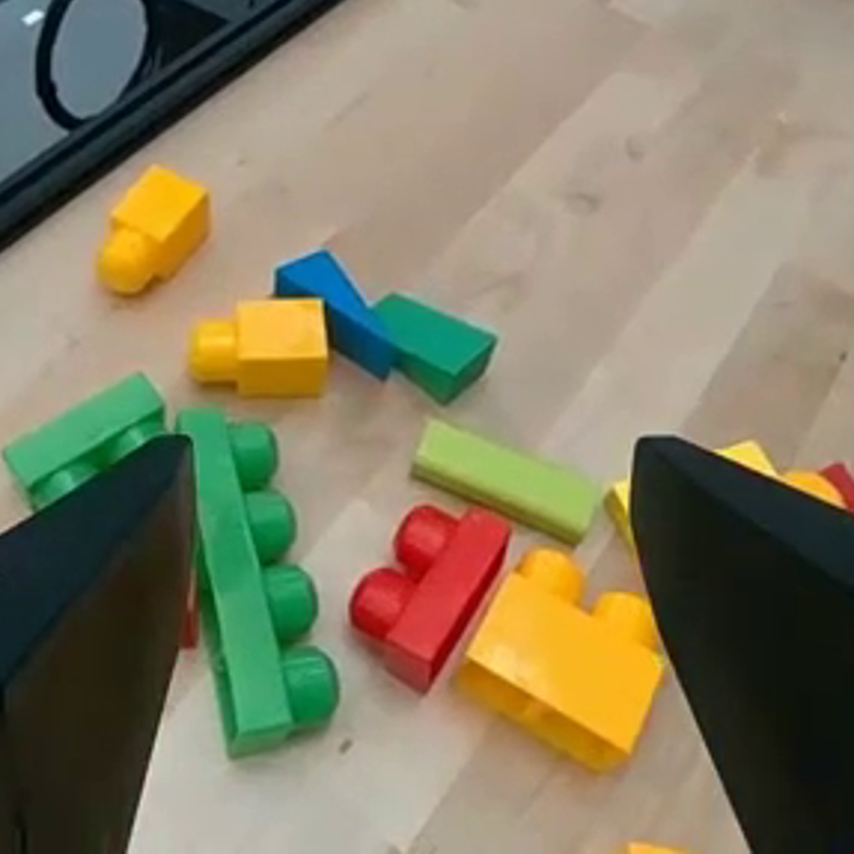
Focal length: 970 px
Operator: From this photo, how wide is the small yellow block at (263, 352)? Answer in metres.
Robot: My estimate is 0.04 m.
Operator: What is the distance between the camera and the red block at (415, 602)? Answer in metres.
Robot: It's about 0.35 m away.
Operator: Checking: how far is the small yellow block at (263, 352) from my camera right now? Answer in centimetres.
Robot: 40 cm.
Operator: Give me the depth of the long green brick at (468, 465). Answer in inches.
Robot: The long green brick at (468, 465) sits about 16 in away.
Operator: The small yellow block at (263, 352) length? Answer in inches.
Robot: I'd guess 2 in.
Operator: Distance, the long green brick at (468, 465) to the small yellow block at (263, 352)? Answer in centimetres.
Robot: I get 10 cm.
